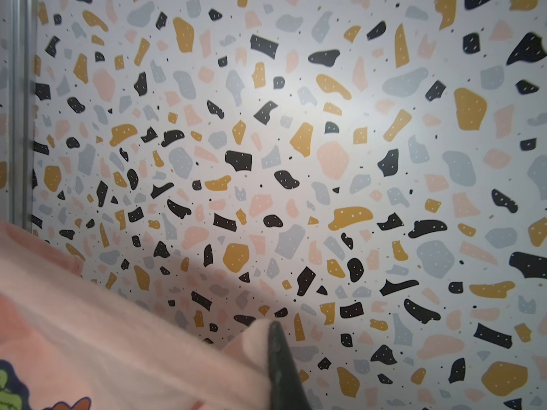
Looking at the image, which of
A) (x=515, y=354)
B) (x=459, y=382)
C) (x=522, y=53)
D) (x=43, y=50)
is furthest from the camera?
(x=43, y=50)

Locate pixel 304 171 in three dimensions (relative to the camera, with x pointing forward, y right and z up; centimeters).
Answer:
(42.1, 5.6, 5.7)

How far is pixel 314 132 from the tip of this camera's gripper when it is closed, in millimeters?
362

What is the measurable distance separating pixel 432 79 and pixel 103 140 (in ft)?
2.097

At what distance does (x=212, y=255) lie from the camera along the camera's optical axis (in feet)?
1.617

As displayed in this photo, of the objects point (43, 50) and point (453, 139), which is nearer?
point (453, 139)

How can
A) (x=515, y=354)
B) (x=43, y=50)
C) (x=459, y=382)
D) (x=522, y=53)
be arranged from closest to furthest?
1. (x=522, y=53)
2. (x=515, y=354)
3. (x=459, y=382)
4. (x=43, y=50)

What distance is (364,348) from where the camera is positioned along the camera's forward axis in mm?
445

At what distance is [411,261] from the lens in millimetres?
401

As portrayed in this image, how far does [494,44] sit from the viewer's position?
0.333m

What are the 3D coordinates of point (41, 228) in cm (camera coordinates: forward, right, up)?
(59.3, -61.2, -5.7)

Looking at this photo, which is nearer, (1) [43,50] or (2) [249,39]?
(2) [249,39]

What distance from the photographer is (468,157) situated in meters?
0.359

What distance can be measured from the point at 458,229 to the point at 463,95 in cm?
19.3

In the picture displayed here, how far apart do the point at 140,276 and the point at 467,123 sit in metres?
0.700

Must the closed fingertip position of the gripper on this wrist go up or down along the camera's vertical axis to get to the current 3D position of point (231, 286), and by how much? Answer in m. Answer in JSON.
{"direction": "down", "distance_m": 0.114}

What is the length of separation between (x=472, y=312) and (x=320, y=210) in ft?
0.958

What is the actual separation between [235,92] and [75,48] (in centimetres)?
37.1

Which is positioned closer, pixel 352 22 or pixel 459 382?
pixel 352 22

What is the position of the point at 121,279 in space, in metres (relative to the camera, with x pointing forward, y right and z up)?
(0.563, -0.376, -0.174)

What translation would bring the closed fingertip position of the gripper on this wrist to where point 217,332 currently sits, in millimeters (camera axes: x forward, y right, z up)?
(428, -124, -222)

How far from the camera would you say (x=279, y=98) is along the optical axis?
0.410 m

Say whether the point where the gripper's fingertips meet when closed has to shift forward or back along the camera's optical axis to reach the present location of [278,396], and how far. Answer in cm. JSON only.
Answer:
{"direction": "back", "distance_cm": 3.4}

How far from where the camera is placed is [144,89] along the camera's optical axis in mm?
460

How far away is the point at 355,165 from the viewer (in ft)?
1.311

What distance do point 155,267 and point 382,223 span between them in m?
0.492

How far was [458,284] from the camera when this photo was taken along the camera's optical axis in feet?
1.275
